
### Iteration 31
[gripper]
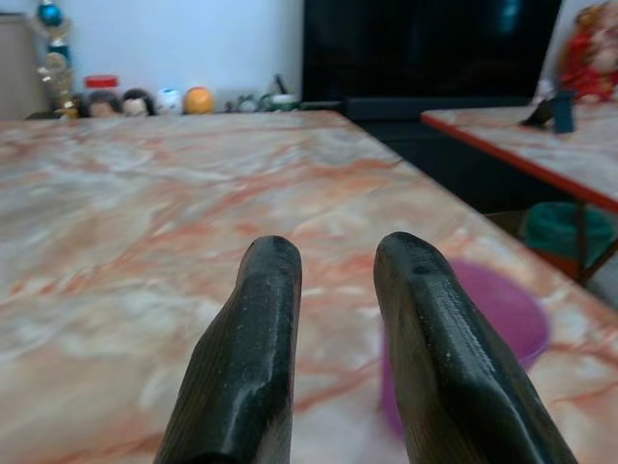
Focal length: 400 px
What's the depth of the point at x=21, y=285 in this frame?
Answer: 0.326 m from the camera.
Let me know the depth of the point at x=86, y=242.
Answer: Maybe 0.387 m.
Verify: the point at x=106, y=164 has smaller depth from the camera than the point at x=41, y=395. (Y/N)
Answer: N
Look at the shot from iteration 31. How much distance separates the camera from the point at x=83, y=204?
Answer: It's about 0.460 m away.
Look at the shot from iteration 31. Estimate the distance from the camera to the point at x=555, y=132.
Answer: That's 0.792 m.

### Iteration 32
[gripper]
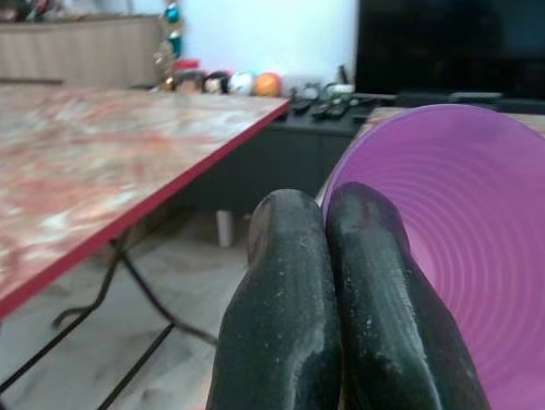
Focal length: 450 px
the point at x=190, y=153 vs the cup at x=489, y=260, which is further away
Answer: The point at x=190, y=153, I'd say.
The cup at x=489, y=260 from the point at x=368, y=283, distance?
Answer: Best guess: 0.086 m.
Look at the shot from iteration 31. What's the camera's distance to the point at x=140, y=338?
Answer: That's 0.277 m.
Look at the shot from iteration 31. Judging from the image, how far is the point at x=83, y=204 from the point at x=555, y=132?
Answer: About 0.855 m apart.
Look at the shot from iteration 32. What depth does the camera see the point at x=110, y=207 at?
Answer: Somewhere near 0.549 m.
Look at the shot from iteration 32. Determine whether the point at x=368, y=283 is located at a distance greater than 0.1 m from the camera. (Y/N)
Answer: N
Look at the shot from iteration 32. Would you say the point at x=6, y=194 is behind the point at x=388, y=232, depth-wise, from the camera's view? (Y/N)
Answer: Y
